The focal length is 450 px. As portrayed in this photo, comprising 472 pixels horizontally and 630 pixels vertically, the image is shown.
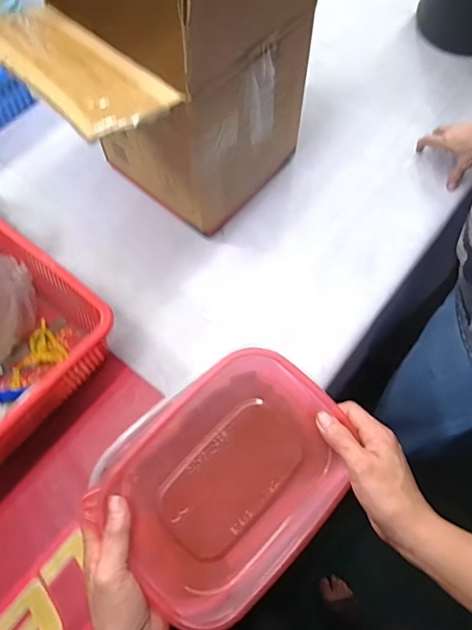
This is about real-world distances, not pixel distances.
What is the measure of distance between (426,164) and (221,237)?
0.383 meters

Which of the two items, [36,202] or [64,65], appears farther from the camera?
[36,202]

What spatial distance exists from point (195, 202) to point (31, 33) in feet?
0.833

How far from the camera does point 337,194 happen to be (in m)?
0.718

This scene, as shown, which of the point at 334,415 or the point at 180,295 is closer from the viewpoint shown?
the point at 334,415

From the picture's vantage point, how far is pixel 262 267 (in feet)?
2.229

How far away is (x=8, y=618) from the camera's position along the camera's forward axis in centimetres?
51.1

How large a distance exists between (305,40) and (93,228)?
406mm

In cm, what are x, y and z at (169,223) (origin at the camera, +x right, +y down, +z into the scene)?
(-10.3, -14.4, 71.1)

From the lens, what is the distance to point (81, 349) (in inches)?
19.82

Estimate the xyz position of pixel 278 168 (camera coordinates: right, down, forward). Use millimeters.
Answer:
(70, -240, 725)

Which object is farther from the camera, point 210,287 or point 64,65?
point 210,287

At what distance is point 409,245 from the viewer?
0.693 m

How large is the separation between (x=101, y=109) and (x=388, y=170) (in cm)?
50.7

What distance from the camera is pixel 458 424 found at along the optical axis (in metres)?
0.677

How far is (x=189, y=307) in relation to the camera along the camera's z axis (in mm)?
655

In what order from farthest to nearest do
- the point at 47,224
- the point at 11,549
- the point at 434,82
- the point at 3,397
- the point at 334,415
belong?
1. the point at 434,82
2. the point at 47,224
3. the point at 3,397
4. the point at 11,549
5. the point at 334,415

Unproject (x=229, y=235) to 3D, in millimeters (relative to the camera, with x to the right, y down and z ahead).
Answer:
(-9, -124, 701)

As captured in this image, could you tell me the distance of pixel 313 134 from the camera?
761 millimetres

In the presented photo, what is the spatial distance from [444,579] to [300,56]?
578mm

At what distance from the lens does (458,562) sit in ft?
1.039

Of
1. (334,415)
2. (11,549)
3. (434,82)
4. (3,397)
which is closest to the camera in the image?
(334,415)

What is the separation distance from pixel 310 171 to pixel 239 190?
15.4 centimetres
